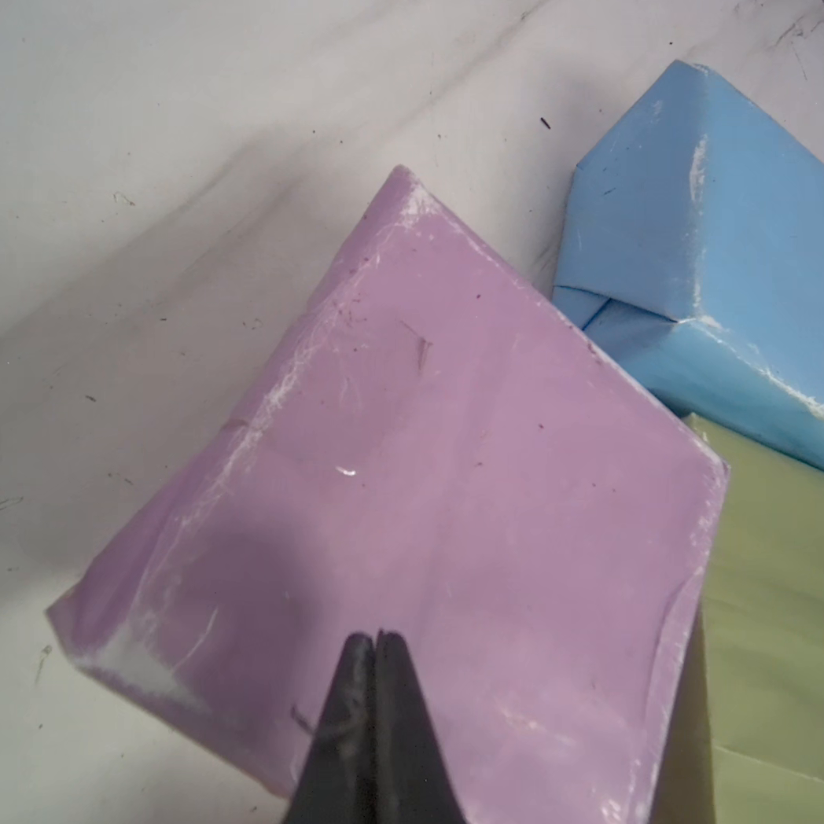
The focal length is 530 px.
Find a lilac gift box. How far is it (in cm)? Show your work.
Position in the image: (444, 483)
Edges: (234, 411), (662, 746)
Size in pixels = sqrt((662 - 234)^2 + (746 - 411)^2) = 544 px
Physical size ≈ 13.1 cm
Depth = focal length * physical size / size in pixels = 530 * 13.1 / 544 = 12.8 cm
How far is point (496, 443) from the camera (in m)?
0.137
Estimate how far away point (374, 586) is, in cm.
11.4
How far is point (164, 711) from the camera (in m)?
0.095
